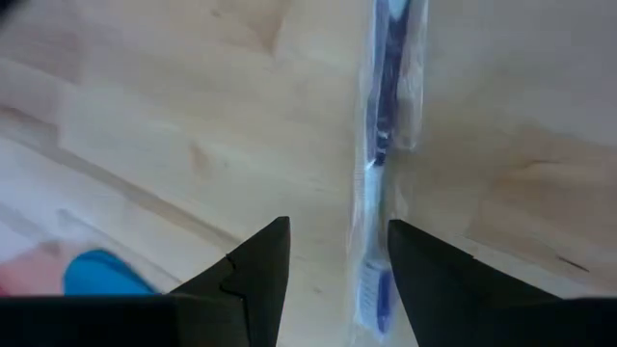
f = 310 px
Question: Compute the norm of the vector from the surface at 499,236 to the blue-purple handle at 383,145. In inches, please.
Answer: 2.0 inches

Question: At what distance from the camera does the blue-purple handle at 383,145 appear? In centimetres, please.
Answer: 11.7 centimetres

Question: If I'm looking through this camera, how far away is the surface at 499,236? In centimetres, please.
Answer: 10.8 centimetres

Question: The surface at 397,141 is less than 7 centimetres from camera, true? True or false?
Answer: False

